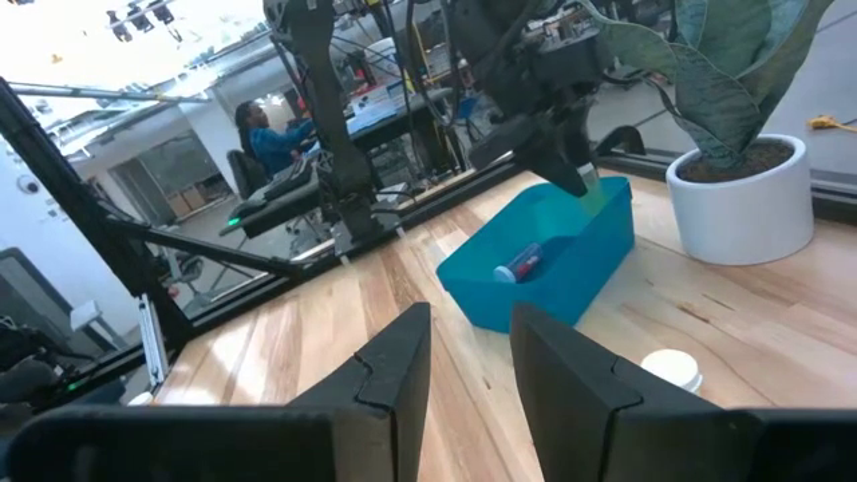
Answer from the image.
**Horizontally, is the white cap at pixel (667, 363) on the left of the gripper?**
Nope

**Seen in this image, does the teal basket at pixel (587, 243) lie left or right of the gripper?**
Right

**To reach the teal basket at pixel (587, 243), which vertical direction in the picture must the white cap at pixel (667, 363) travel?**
Up

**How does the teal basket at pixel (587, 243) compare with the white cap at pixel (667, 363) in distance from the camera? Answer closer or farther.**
Farther

